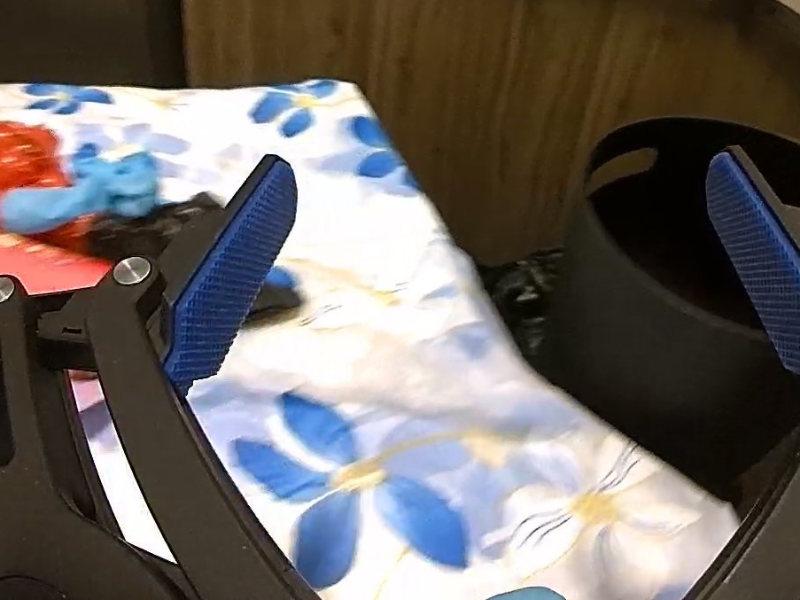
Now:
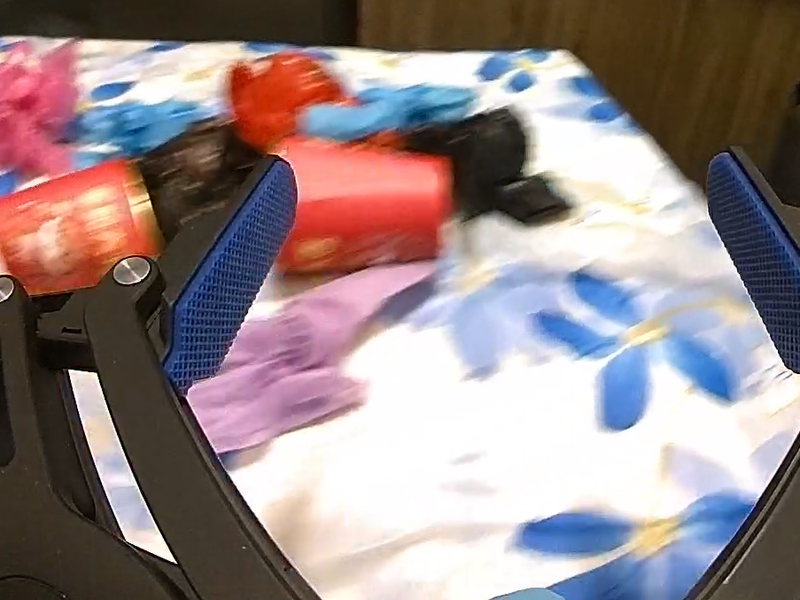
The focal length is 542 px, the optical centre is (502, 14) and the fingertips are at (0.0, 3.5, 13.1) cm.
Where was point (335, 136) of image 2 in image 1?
[21, 229]
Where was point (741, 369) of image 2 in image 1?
[480, 525]
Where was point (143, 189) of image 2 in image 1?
out of view
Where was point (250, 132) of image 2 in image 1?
out of view
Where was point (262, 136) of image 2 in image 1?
out of view
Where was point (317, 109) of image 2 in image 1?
[18, 193]
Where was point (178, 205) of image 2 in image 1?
out of view
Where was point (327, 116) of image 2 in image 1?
[24, 202]
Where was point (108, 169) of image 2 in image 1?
out of view
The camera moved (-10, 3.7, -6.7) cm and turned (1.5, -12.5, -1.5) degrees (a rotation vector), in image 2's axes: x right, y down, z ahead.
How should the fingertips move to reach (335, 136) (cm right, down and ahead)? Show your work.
Match in image 1: (21, 229)
Lens distortion: too large to triangulate
Depth ≈ 28.1 cm
Right of the camera ≈ -9.1 cm
Down from the camera ≈ 6.6 cm
From the fingertips = (right, down, depth) - fingertips = (-9.1, 6.6, 28.1) - (0.0, 3.5, 13.1) = (-9.1, 3.1, 15.0) cm
Would closing now pinch that exact spot? no
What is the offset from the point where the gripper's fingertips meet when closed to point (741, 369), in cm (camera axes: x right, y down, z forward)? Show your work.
Match in image 1: (480, 525)
Lens distortion: too large to triangulate
Depth ≈ 20.6 cm
Right of the camera ≈ 11.8 cm
Down from the camera ≈ 17.6 cm
From the fingertips = (right, down, depth) - fingertips = (11.8, 17.6, 20.6) - (0.0, 3.5, 13.1) = (11.8, 14.1, 7.5) cm
Would closing now pinch that exact spot? no
